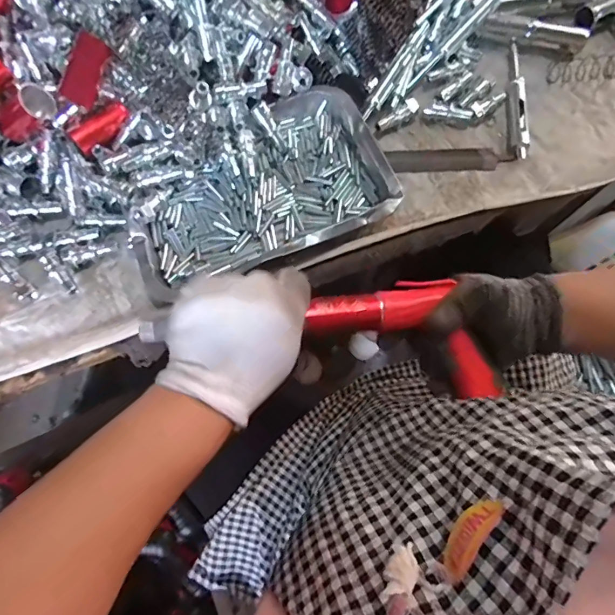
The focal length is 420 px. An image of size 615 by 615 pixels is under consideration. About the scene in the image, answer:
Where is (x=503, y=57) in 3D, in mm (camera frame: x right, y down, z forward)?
(232, -297, 495)

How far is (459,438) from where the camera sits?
0.251m

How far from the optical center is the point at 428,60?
486 millimetres

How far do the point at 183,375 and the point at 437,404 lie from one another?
196mm

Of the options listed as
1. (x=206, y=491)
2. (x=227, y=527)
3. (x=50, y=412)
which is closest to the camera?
(x=227, y=527)

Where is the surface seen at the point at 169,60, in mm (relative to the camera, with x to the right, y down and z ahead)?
(-137, -246, 415)

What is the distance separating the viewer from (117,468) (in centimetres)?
26.9

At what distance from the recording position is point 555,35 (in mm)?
487

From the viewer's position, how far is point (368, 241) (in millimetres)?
418

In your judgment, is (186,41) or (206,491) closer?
(186,41)

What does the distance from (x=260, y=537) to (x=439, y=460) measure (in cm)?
29.4

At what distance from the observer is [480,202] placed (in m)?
0.434

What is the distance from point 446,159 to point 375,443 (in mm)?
312

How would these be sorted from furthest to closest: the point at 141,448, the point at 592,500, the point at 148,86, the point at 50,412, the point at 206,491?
the point at 50,412 → the point at 206,491 → the point at 148,86 → the point at 141,448 → the point at 592,500

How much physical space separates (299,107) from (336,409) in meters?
0.361

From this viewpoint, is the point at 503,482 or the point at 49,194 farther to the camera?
the point at 49,194

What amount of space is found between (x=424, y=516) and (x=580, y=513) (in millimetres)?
87

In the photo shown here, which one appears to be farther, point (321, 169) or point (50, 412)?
point (50, 412)

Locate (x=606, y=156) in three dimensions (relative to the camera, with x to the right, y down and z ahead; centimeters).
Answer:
(32.9, -16.6, 45.9)

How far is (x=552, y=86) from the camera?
0.486m

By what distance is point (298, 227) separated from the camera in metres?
0.422

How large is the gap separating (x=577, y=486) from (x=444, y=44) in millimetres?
498

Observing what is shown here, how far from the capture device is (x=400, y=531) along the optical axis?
0.215 meters
